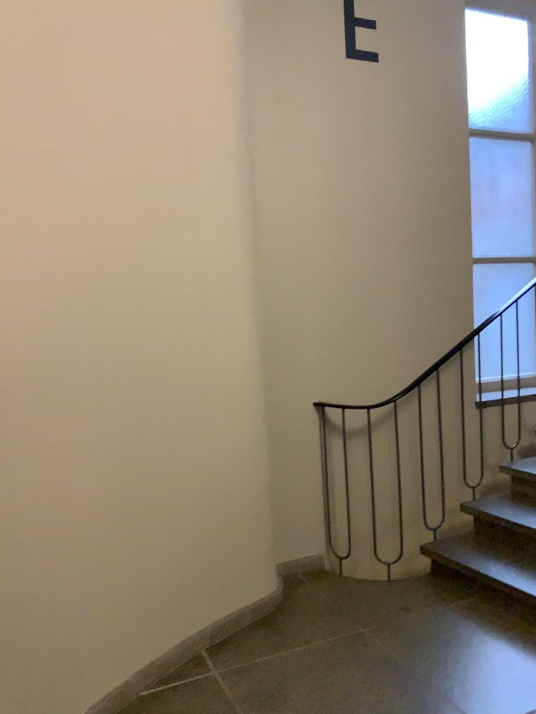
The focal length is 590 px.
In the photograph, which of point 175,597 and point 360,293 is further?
point 360,293

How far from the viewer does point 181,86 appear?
96.0 inches

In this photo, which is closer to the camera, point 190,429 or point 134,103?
point 134,103

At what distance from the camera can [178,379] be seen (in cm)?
244

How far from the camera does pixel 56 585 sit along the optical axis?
6.31ft

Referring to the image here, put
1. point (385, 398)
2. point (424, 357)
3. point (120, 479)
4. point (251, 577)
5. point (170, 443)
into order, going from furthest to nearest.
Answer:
point (424, 357), point (385, 398), point (251, 577), point (170, 443), point (120, 479)

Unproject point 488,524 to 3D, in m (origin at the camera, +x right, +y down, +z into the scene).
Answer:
(1.15, 0.91, 3.09)

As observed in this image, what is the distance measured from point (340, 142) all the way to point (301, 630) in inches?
97.2

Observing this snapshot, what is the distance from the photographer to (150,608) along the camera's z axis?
2320mm

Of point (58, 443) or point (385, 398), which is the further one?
point (385, 398)

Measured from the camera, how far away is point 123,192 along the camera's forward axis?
2213 millimetres

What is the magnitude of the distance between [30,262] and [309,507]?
204 centimetres

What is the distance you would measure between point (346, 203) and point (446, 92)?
39.4 inches

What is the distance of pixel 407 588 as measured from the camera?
2945 millimetres

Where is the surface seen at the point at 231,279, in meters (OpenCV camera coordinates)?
(-0.16, -0.32, 2.67)

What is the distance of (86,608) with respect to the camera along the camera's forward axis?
2.05 meters

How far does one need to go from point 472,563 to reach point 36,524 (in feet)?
6.54

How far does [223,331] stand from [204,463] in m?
0.58

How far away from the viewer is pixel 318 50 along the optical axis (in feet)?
10.5

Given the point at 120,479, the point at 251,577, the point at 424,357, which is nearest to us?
the point at 120,479

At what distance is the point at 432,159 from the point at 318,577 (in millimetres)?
2468

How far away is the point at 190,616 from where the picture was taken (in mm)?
2496

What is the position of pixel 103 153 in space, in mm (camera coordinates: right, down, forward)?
(-586, -703, 2133)
